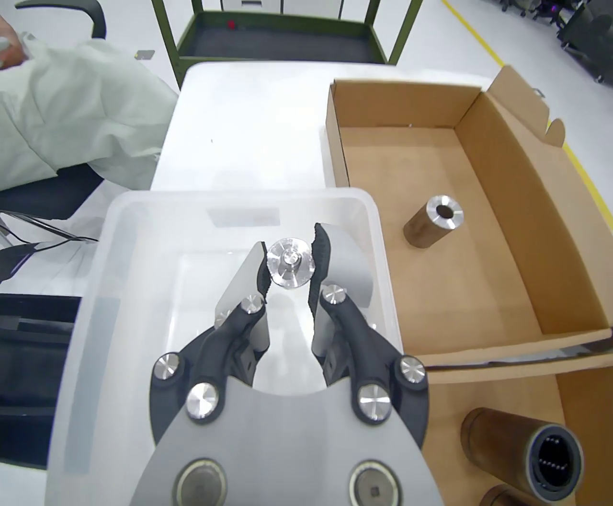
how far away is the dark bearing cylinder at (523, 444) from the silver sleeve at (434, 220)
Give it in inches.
around 7 inches

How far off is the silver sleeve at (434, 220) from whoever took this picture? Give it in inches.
around 9 inches

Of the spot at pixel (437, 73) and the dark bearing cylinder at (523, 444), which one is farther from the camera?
the spot at pixel (437, 73)

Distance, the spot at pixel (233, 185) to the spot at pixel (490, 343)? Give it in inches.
around 13 inches

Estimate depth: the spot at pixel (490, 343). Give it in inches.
around 9 inches

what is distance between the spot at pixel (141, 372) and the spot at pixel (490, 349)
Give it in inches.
around 11 inches

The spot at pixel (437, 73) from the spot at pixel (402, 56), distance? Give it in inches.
around 62 inches

